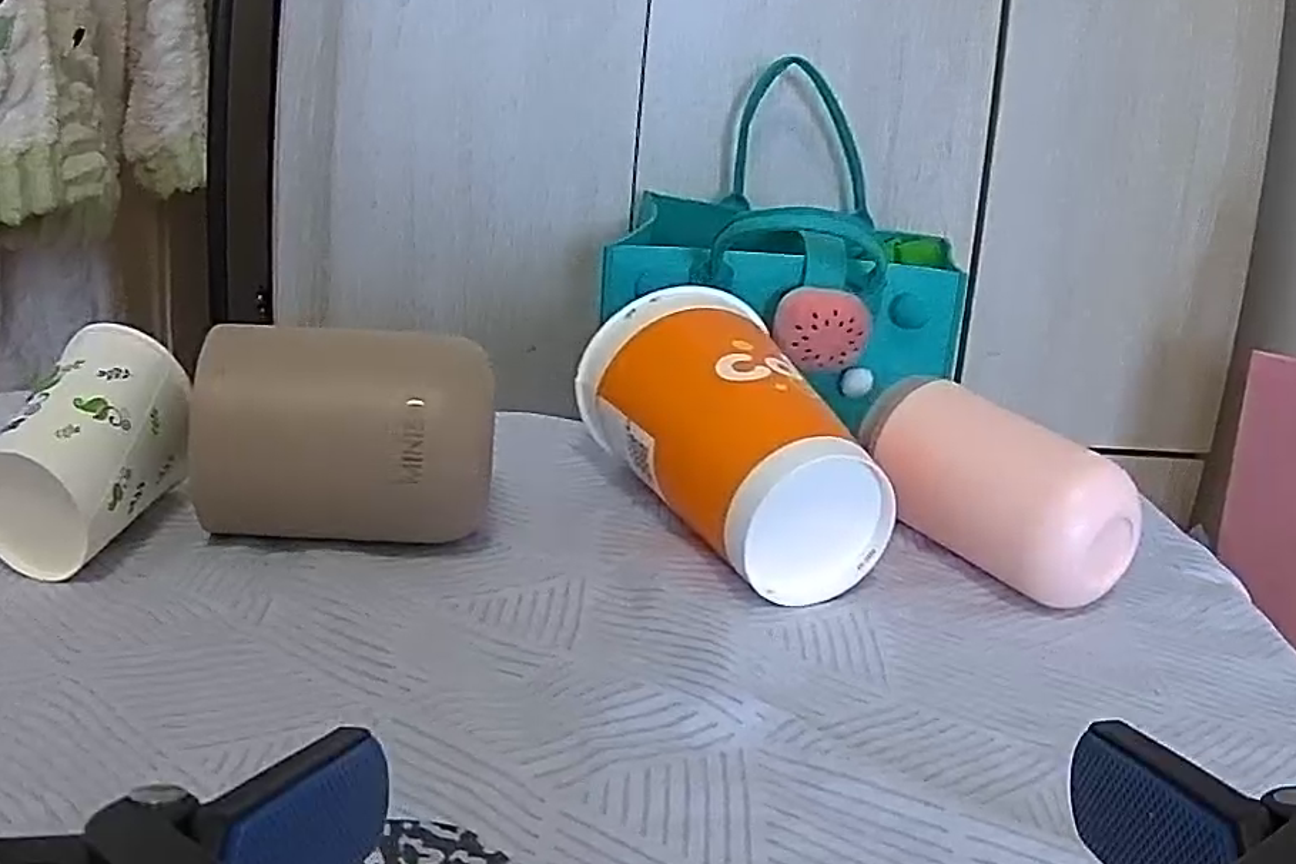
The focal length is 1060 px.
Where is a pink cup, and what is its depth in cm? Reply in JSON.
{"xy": [1007, 489], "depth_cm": 38.0}
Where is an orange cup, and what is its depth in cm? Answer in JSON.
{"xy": [736, 444], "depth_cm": 36.2}
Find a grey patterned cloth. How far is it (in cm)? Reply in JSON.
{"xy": [643, 686], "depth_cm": 30.4}
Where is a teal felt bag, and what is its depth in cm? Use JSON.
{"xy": [786, 280], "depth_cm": 82.7}
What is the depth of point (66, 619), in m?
0.292
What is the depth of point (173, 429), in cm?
35.3
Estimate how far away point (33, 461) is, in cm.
29.1
